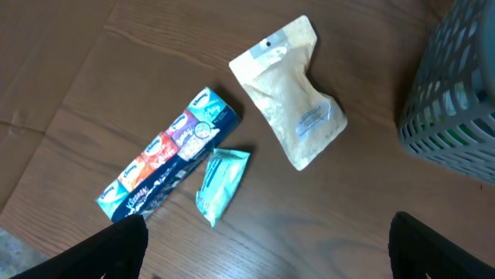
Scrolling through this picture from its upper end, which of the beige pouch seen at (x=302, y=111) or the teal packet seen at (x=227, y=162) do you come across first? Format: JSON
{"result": "the beige pouch"}
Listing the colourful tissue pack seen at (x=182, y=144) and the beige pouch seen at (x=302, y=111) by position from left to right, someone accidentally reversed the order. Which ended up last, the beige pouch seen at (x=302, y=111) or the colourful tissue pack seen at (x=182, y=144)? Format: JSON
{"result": "the colourful tissue pack"}
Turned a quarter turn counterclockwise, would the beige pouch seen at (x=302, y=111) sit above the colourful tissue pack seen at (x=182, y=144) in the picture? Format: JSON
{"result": "yes"}
